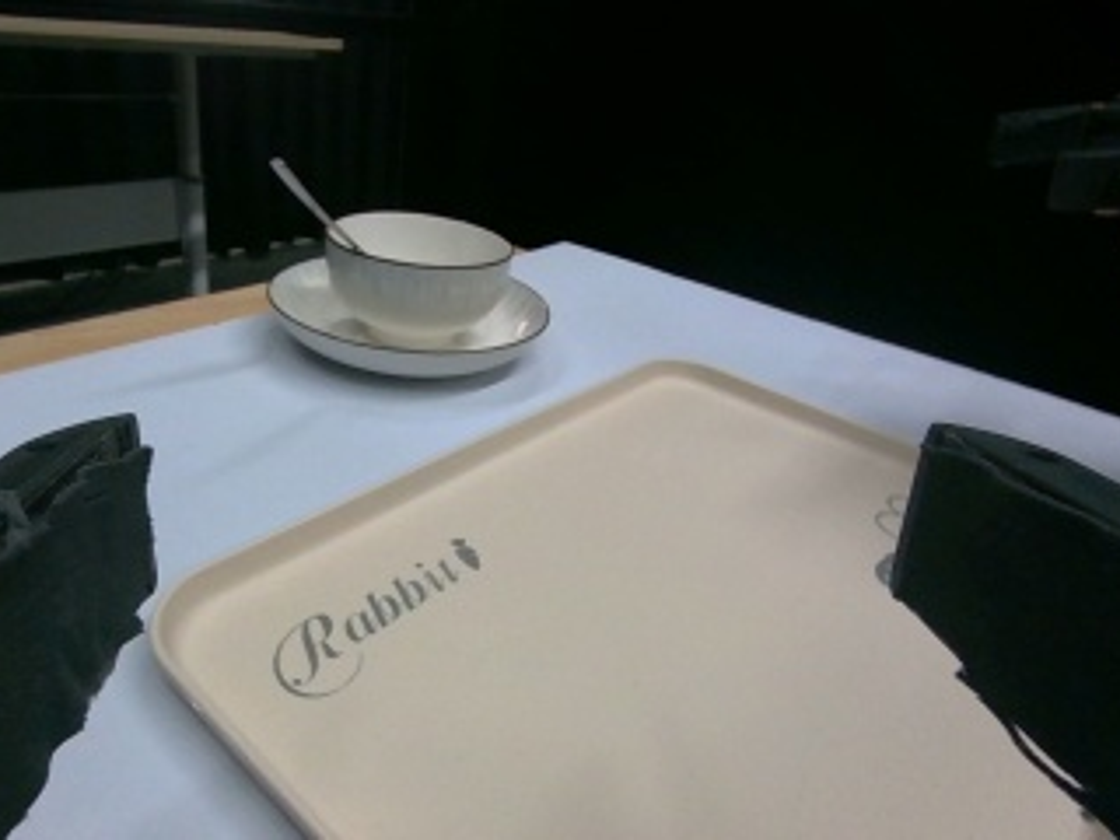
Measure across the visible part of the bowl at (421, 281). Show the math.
Physical size ≈ 10.6 cm
Edges: (330, 278), (509, 278)
Size in the image = 509 - 330 = 179 px
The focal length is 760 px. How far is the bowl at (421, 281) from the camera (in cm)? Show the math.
Depth = focal length * physical size / size in the image = 760 * 10.6 / 179 = 45.0 cm
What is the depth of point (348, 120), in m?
2.62
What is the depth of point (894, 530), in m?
0.36
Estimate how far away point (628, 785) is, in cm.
22.5
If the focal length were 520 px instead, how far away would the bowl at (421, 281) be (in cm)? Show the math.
Depth = focal length * physical size / size in the image = 520 * 10.6 / 179 = 30.8 cm
